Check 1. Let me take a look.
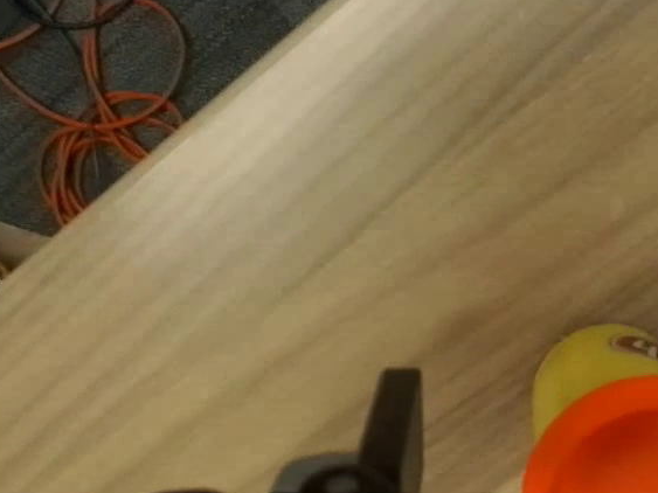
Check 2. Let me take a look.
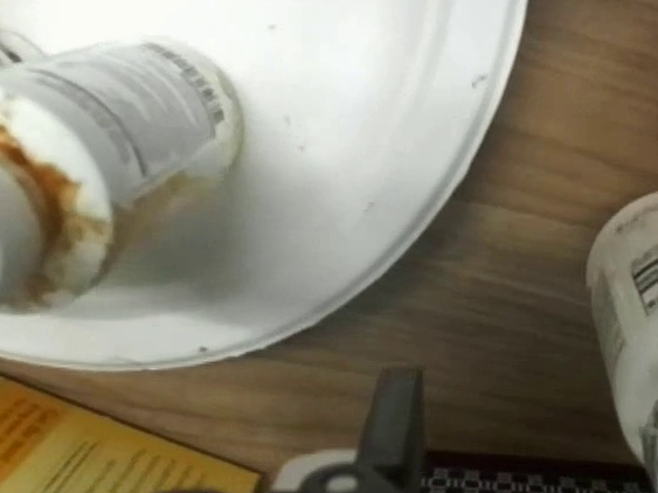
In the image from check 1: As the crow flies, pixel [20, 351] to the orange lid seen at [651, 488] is 15 centimetres.
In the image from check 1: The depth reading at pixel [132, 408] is 22 centimetres.
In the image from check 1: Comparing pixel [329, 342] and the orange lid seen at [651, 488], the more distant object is pixel [329, 342].
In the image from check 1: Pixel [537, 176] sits 19 centimetres from the camera.
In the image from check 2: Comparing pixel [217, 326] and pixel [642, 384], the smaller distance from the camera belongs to pixel [642, 384].
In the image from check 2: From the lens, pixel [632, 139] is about 20 centimetres away.
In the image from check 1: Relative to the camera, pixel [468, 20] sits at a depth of 19 centimetres.
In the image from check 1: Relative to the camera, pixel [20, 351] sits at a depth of 22 centimetres.
